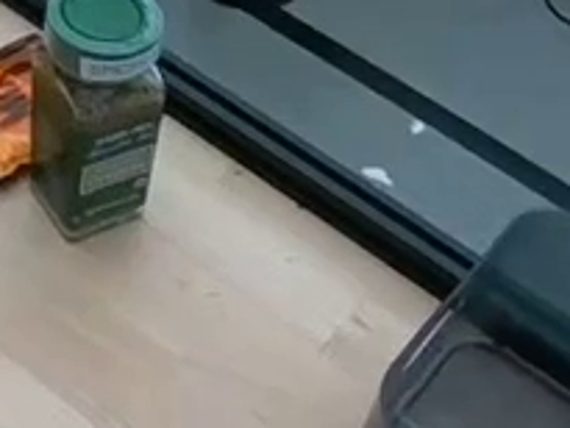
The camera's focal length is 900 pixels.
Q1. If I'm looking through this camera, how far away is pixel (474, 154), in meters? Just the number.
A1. 1.870

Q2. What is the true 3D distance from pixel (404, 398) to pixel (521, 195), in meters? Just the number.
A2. 1.577

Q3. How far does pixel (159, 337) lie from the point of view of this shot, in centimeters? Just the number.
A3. 38.3

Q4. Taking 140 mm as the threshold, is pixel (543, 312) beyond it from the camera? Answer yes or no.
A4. Yes

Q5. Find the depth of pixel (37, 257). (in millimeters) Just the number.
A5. 394

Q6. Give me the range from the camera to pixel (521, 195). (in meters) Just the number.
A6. 1.820

